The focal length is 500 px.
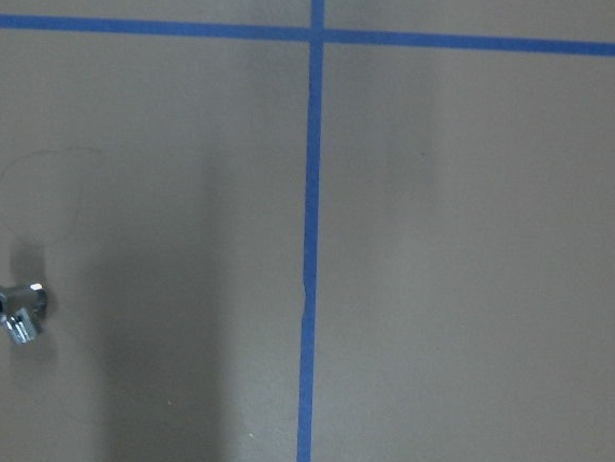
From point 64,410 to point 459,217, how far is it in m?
0.324

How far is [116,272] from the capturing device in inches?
14.25

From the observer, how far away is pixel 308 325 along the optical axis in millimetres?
366

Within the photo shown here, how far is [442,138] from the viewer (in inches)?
14.61

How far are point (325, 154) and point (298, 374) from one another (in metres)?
0.164

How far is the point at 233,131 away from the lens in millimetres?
366

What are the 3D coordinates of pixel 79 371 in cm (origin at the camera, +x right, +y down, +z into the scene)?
(-16.6, 10.2, 36.0)

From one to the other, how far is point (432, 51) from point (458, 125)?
0.194ft

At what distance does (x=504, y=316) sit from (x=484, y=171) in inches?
4.32

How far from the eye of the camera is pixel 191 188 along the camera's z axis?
365 mm

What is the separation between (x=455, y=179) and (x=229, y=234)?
174mm

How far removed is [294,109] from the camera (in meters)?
0.368

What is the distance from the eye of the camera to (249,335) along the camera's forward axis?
0.365 m

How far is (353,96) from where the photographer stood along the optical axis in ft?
1.212

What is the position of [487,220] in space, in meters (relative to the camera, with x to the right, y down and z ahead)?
(0.135, -0.008, 0.371)

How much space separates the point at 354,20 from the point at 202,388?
295 millimetres

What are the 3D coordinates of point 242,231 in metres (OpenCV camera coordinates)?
(-0.048, 0.000, 0.365)

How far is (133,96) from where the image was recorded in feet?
1.195
